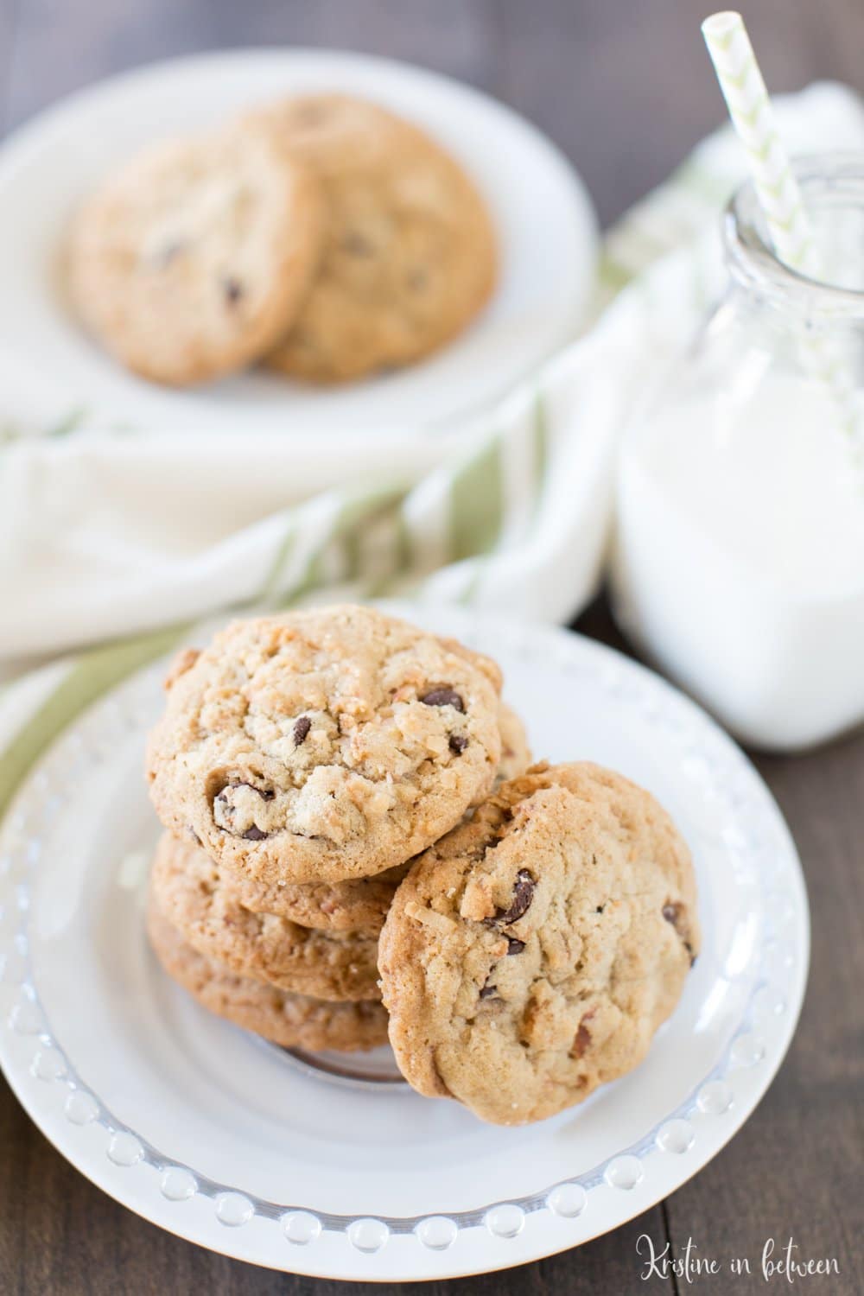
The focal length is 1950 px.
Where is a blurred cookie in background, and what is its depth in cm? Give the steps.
Pixel: (381, 240)
Edge pixels: (368, 103), (394, 365)
Size in pixels = √((394 − 368)² + (365 − 103)²) = 263 px
Physical size ≈ 8.8 cm
Distance = focal length × physical size / size in pixels = 1950 × 8.8 / 263 = 65.2 cm
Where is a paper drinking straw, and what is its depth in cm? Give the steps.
Pixel: (762, 142)
Edge pixels: (718, 15), (806, 274)
Size in pixels = √((806 − 718)² + (274 − 15)²) = 274 px
Physical size ≈ 6.4 cm
Distance = focal length × physical size / size in pixels = 1950 × 6.4 / 274 = 45.5 cm
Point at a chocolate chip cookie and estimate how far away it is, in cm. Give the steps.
Pixel: (539, 943)
Edge pixels: (443, 1094), (638, 788)
Size in pixels = √((638 − 443)² + (1094 − 788)²) = 363 px
Physical size ≈ 7.9 cm
Distance = focal length × physical size / size in pixels = 1950 × 7.9 / 363 = 42.4 cm
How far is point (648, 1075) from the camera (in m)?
0.450
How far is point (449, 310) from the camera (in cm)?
65.3
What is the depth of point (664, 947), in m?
0.442
